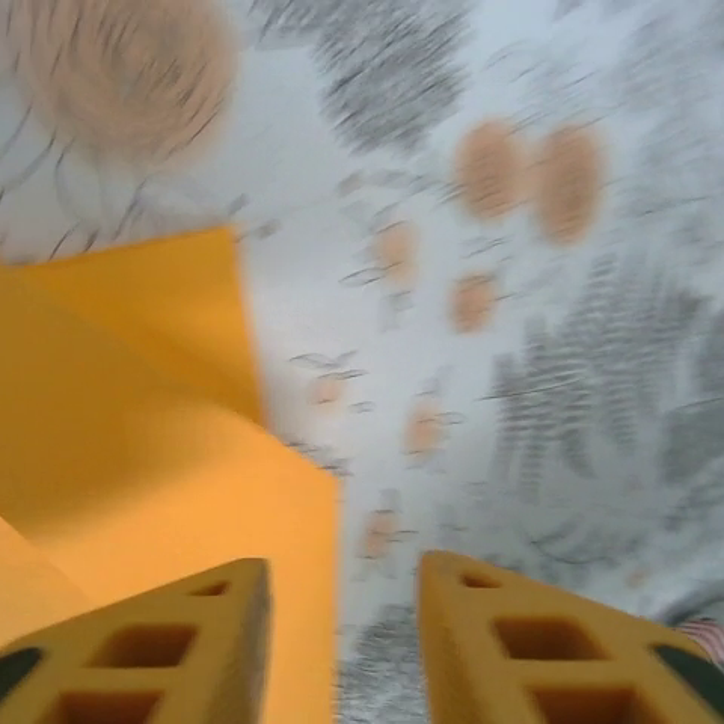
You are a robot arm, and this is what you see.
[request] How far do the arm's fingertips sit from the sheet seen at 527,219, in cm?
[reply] 14.1 cm.
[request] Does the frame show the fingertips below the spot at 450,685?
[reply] No.
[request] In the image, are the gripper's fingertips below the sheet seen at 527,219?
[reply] Yes.
